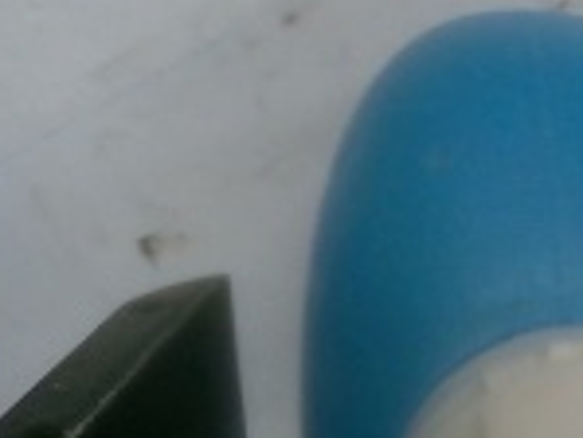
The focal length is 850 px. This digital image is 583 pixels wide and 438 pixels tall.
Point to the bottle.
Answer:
[538,201]

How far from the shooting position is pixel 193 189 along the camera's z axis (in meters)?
0.25

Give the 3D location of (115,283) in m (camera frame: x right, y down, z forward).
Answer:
(-0.049, 0.019, 0.257)

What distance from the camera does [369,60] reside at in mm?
245

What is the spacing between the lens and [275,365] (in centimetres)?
25.2

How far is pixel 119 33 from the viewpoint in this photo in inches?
10.03

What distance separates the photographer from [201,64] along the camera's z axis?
0.25 metres

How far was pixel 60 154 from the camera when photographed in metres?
0.26

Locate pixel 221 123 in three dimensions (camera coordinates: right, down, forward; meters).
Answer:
(-0.018, -0.026, 0.252)

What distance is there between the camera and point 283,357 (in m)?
0.25

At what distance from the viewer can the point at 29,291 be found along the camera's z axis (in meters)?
0.26
